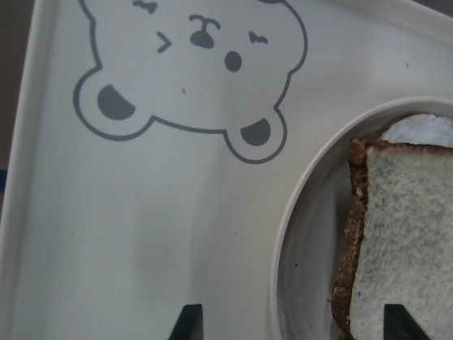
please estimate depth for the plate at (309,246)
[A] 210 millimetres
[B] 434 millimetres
A
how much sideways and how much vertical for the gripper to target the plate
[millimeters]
14 millimetres to the right, 17 millimetres up.
